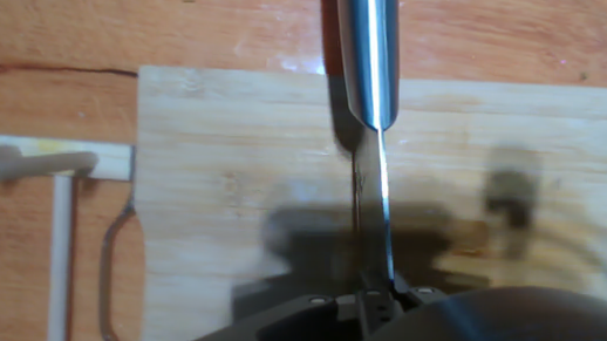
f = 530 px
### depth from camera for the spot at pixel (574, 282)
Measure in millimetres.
About 282 millimetres.

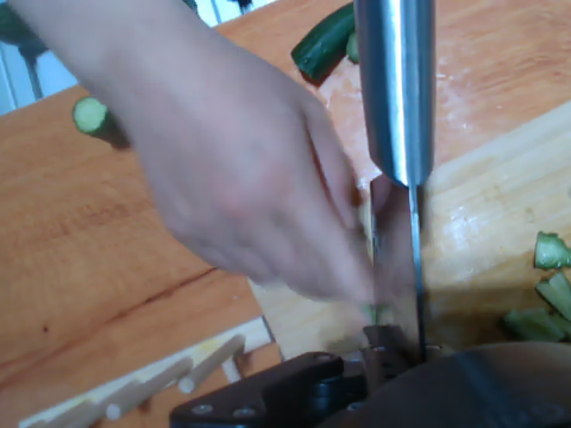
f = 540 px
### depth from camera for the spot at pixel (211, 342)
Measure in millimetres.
About 390 millimetres.

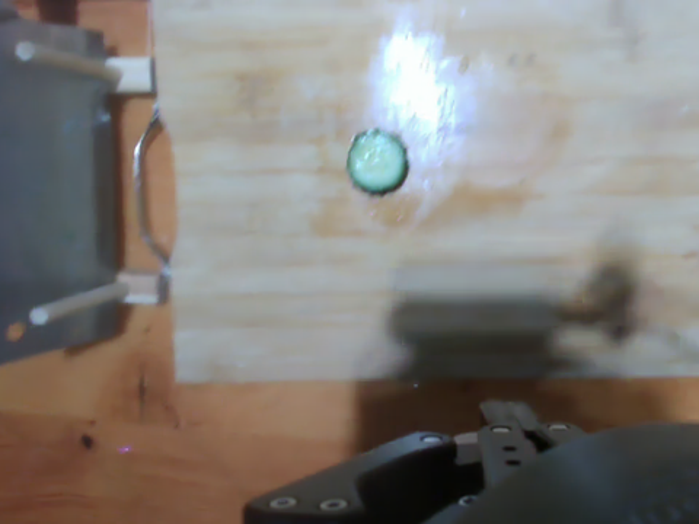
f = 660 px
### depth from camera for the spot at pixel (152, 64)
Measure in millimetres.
About 404 millimetres.

